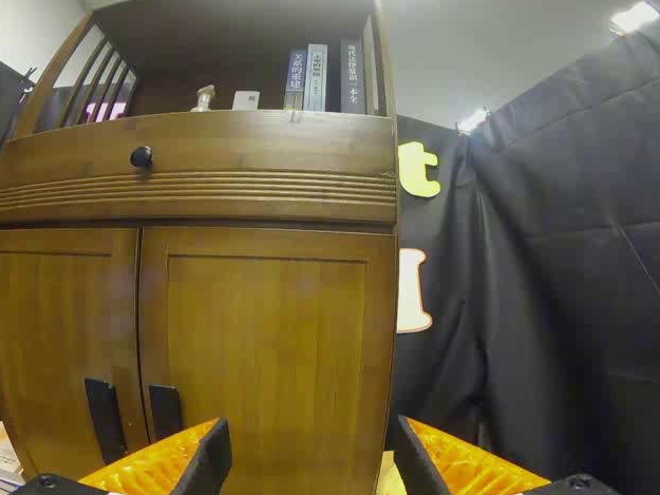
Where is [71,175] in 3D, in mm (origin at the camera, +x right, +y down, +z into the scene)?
(-306, -109, 309)

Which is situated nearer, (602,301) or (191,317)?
(191,317)

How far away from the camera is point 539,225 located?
96.8 cm

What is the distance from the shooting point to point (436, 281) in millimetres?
1215

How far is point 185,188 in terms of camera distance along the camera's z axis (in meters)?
0.323

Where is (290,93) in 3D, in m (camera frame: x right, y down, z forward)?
(-0.058, -0.279, 0.482)

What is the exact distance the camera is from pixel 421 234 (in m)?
1.204

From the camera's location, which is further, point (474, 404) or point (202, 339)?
point (474, 404)

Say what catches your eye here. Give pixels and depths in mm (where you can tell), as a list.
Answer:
- small pale bottle [207, 97]
- shoe cabinet [191, 317]: 315 mm
- open shelf [229, 62]: 623 mm
- drawer [191, 158]: 327 mm

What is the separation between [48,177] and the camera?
0.999ft

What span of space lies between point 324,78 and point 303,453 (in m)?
0.598

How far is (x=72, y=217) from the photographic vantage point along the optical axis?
1.001ft

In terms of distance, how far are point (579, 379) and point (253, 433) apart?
38.38 inches

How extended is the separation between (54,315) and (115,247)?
13.0 centimetres

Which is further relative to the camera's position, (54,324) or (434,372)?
(434,372)

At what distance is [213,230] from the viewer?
32.6 centimetres

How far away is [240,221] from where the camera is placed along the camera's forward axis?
33.0 cm

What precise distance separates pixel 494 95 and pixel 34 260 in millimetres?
1905
